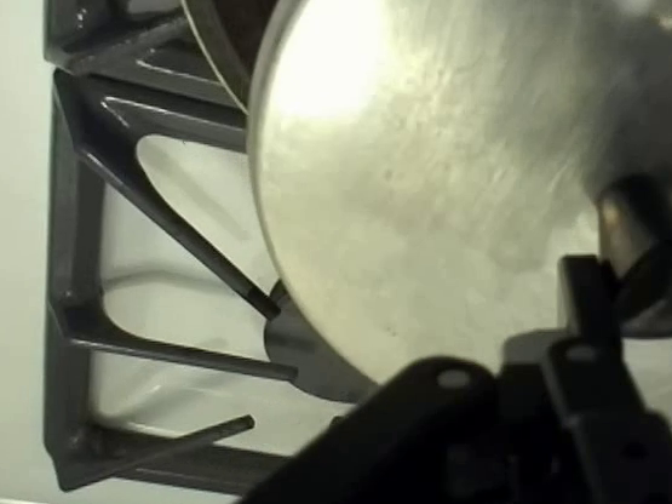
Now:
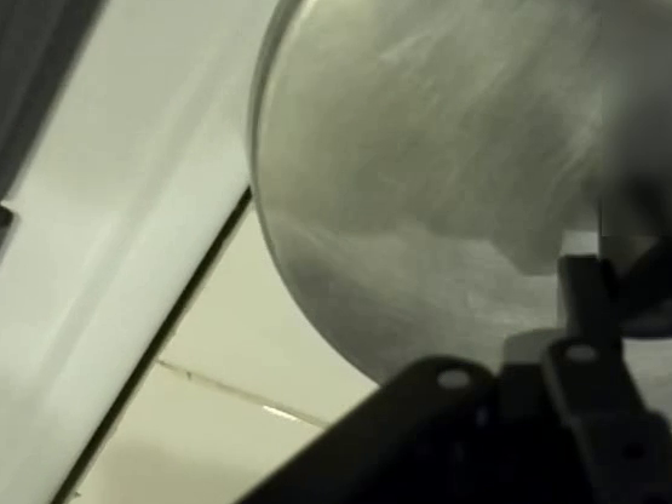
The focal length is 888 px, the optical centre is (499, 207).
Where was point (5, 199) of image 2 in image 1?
out of view
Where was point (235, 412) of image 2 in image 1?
out of view
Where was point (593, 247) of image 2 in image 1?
moved
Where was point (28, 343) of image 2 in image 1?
out of view
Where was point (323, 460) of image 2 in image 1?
on the gripper
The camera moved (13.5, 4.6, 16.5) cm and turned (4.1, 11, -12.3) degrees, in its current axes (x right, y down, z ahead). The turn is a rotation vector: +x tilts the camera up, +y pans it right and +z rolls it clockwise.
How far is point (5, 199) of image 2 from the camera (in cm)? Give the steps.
In image 1: out of view, so can't triangulate
Depth by eye ~ 21.6 cm
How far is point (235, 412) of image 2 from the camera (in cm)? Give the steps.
In image 1: out of view, so can't triangulate
Depth by eye ~ 25.8 cm
